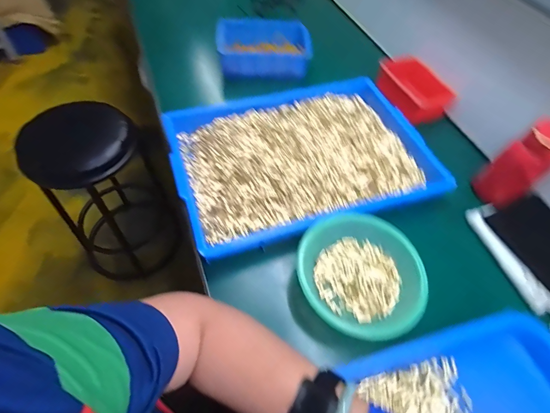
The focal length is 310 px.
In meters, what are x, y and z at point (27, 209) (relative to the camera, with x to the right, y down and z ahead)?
(-1.223, 0.015, 1.507)

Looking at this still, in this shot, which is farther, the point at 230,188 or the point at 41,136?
the point at 41,136

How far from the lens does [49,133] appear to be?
824 millimetres

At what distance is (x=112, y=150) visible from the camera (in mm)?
822

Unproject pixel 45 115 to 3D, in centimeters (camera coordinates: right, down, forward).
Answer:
(-64.0, -25.4, 85.3)

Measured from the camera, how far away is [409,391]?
1.209ft

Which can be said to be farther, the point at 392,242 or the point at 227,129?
the point at 227,129

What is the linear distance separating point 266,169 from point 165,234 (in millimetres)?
924

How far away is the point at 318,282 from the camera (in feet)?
1.433

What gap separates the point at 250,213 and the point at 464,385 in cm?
41.0

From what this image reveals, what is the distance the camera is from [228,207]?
472 mm

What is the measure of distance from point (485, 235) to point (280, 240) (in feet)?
1.082

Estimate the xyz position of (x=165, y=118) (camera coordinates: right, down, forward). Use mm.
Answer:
(-194, -155, 549)

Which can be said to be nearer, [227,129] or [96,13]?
[227,129]

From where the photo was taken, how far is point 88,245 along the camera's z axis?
1.269 metres

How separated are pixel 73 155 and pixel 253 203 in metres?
0.607

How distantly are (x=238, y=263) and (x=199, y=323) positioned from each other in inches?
5.90

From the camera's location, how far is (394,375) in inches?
14.73

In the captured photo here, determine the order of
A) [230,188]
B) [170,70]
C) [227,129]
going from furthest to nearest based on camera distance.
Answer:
[170,70]
[227,129]
[230,188]

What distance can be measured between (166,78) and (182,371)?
155.0 centimetres

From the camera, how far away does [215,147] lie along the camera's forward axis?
0.547 m

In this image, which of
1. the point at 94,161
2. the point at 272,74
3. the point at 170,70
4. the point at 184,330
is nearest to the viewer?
the point at 184,330

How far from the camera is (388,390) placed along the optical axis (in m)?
0.366
